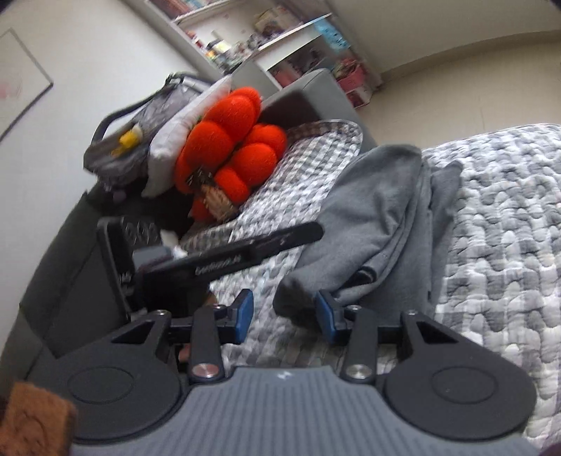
Between pixel [124, 124] and pixel [257, 316], the one closer to the camera is pixel [257, 316].
Seen from the camera, pixel [370, 351] lies at a depth of 2.5 inches.
Pixel [217, 66] sits 47.4 inches from the camera.
Between pixel [216, 205] and pixel [204, 299], the nearer to the camera turns out to be pixel [204, 299].
Along the camera's viewing axis, pixel [210, 56] is 46.3 inches out.
The distance separating pixel [204, 299] and pixel [216, 205] is roughly 17.3 inches.
